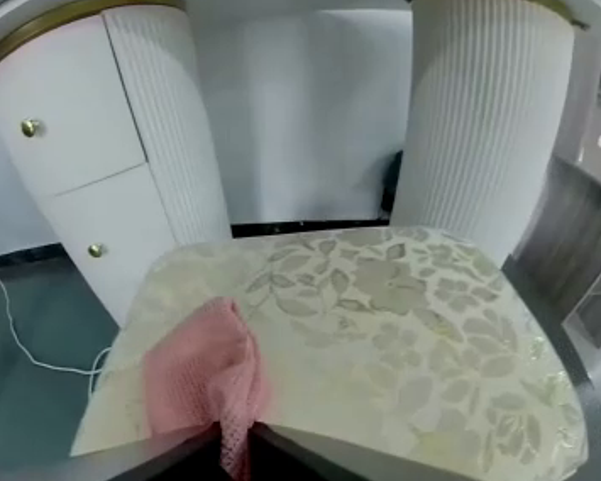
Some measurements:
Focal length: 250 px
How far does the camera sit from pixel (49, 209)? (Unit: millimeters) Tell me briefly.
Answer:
Looking through the camera, pixel (49, 209) is about 319 millimeters away.
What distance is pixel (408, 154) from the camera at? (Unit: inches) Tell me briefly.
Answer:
Seen from the camera, pixel (408, 154) lies at a depth of 21.5 inches.
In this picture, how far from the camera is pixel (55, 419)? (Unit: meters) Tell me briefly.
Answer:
Looking through the camera, pixel (55, 419) is about 0.373 meters away.
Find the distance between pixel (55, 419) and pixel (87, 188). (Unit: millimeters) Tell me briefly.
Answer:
Between pixel (55, 419) and pixel (87, 188), the distance is 657 millimeters.
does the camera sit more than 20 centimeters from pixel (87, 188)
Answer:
yes
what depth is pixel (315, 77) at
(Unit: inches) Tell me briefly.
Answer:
From where the picture was taken, pixel (315, 77) is about 28.8 inches away.
